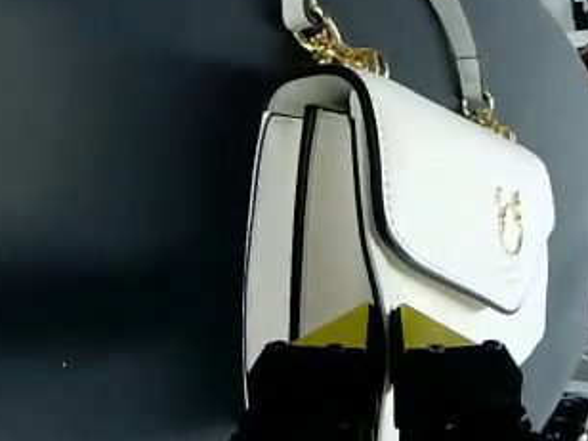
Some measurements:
How far back from the lens is the small gold clasp near column 508, row 218?
(A) 215mm (B) 313mm (C) 147mm (D) 456mm
-> (C) 147mm
Say the depth of point column 163, row 239.
(A) 129mm (B) 75mm
-> (A) 129mm
From where the camera is, is point column 436, row 12 the more distant one compared to point column 587, row 117?
(A) No (B) Yes
-> (A) No
